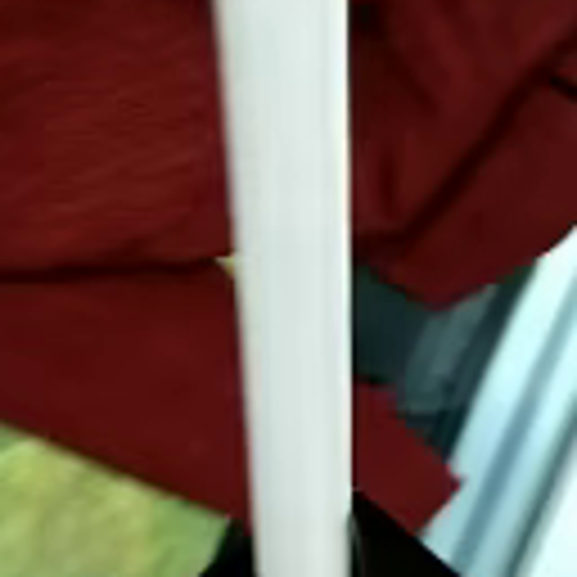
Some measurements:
Is the separation between point x=92, y=250 and the camera under 0.8 m? (yes/no)
Answer: Yes.
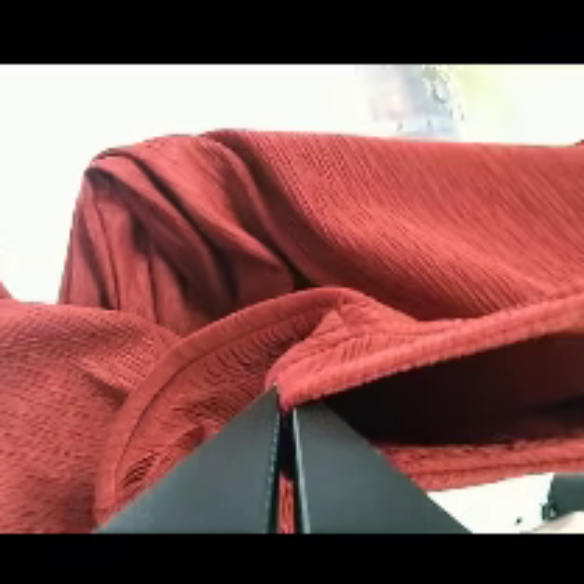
Is the separation between point x=241, y=88 and the camera under 0.18 m? (yes/no)
Answer: No.
